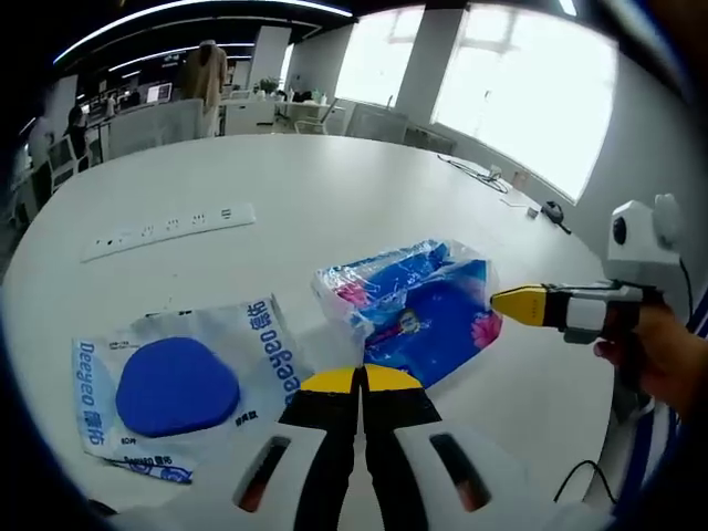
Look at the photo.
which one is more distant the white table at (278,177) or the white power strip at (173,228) It would be the white table.
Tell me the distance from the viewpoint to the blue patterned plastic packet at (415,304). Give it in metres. That's 0.146 metres.
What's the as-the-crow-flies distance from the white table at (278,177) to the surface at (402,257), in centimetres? Estimated: 35.2 centimetres.
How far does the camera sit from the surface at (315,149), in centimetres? That's 62.9 centimetres.
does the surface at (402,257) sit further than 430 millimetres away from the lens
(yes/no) No.
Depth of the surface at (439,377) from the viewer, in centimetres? About 13.6 centimetres from the camera.
